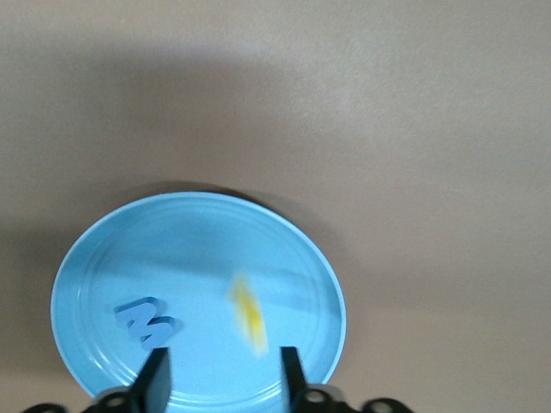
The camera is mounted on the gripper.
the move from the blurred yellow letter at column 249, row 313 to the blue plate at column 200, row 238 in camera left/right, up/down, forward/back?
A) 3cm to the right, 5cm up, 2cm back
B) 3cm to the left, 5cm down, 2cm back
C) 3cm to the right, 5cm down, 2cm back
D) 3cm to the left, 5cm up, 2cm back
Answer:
D
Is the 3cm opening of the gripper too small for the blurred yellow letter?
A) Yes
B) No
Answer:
B
